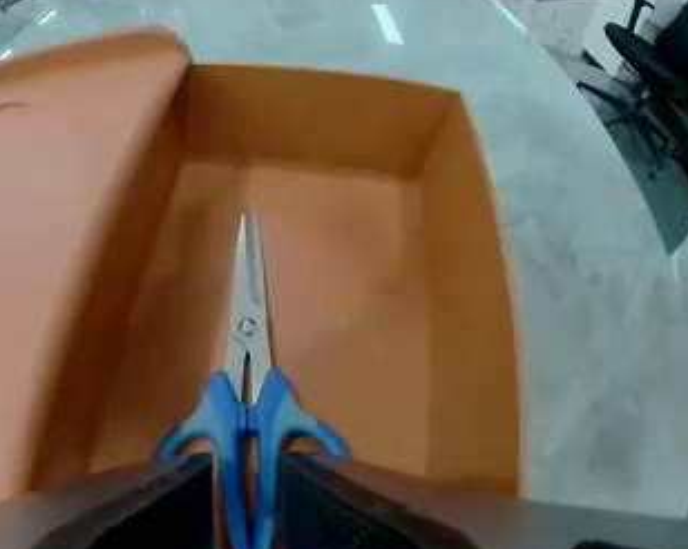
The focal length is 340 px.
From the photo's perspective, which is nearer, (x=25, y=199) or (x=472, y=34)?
(x=25, y=199)

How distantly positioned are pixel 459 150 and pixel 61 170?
6.14 inches

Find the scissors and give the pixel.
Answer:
(249,371)

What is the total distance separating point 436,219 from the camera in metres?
0.16

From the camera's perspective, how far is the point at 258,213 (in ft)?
0.53

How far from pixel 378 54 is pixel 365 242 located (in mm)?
192

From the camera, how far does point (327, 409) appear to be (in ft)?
0.43

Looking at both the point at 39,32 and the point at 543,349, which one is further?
the point at 39,32

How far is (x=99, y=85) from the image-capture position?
10.7cm

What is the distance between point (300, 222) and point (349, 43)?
20.3 centimetres

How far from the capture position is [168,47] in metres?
0.12

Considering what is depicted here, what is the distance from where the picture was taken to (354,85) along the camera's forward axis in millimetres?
141

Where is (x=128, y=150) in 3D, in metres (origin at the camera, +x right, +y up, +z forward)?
(-0.070, 0.044, 0.095)

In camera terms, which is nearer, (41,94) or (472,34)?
(41,94)

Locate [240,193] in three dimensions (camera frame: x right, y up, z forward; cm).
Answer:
(-5.1, 4.3, 16.4)

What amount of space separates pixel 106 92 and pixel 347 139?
4.41 inches

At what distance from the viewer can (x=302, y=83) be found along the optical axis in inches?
5.47

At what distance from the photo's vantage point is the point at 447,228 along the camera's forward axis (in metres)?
0.15
